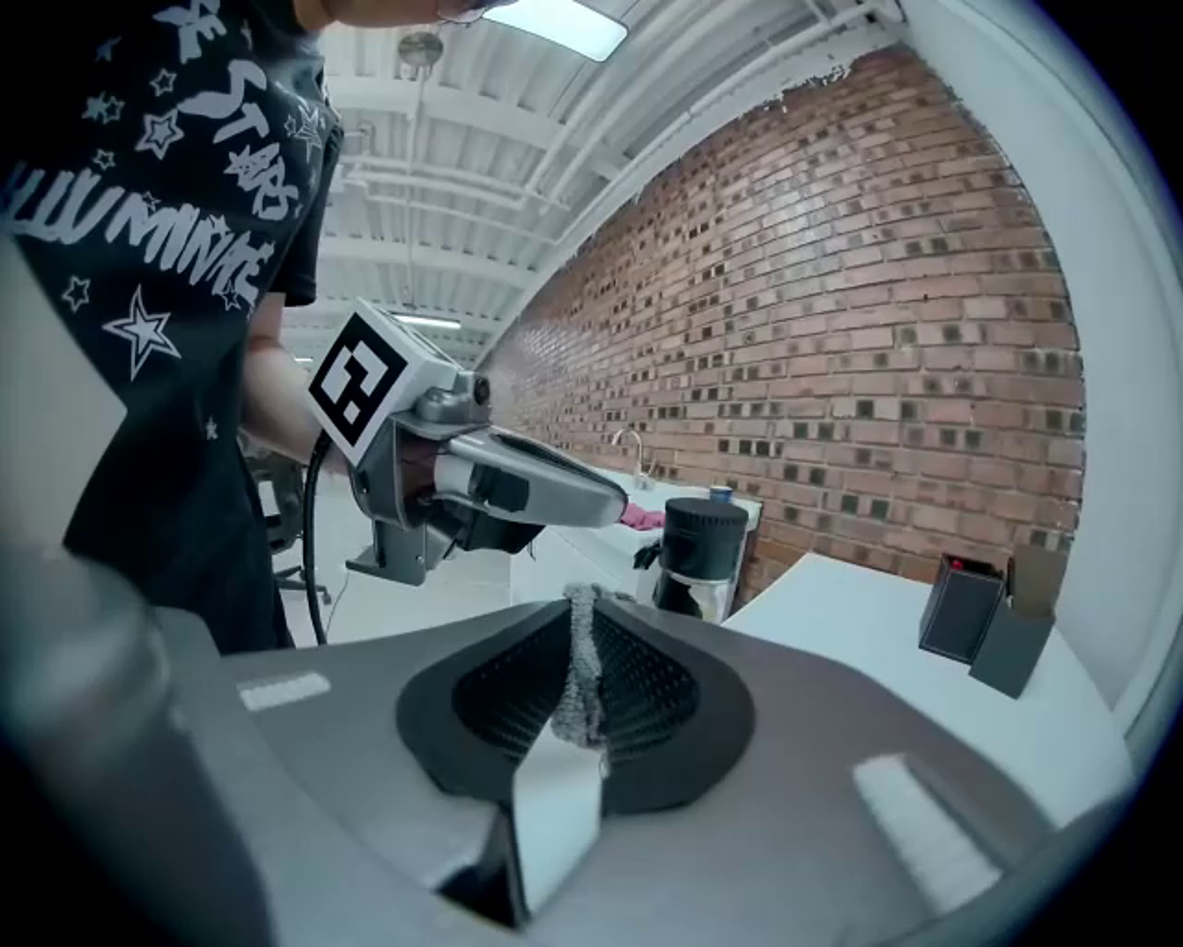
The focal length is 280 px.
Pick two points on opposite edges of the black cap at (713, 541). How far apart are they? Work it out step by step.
Real size ≈ 2.9 cm
Opposite edges: (663, 533), (742, 546)
Size in the image = √((742 − 663)² + (546 − 533)²) = 80 px
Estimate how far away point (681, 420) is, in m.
1.027
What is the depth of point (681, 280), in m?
0.992
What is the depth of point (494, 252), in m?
2.381
